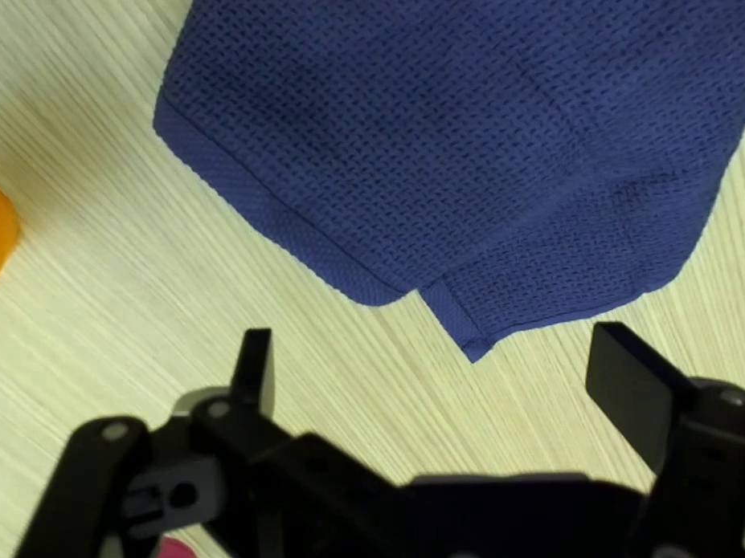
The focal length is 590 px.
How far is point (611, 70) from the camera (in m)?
0.219
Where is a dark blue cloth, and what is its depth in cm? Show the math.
Position in the image: (471, 147)
Edge pixels: (206, 179), (720, 179)
Size in pixels = 720 - 206 = 514 px
Real size ~ 22.7 cm
Depth = focal length * real size / size in pixels = 590 * 22.7 / 514 = 26.1 cm
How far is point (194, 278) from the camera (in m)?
0.342
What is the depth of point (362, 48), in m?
0.236
